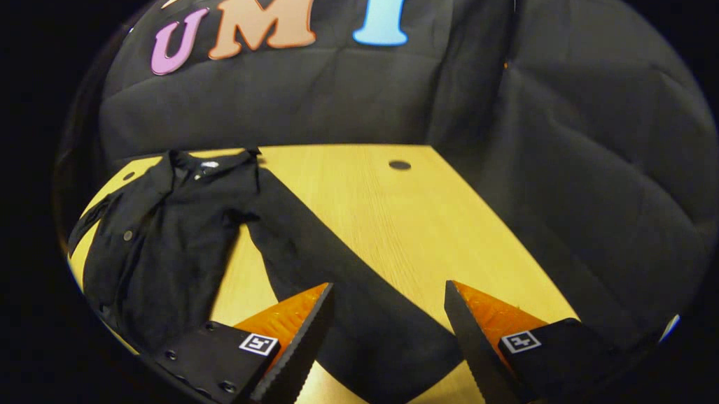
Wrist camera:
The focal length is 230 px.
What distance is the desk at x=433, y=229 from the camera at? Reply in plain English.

It's 36.1cm away.

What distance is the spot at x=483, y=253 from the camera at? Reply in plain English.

It's 31.3cm away.

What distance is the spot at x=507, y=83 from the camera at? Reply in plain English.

It's 71.6cm away.

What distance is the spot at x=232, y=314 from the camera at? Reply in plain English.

It's 19.3cm away.

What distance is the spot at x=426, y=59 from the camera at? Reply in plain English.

It's 64.9cm away.

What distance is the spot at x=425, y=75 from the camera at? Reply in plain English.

It's 69.0cm away.

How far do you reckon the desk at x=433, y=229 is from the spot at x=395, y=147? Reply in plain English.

About 42.3cm.

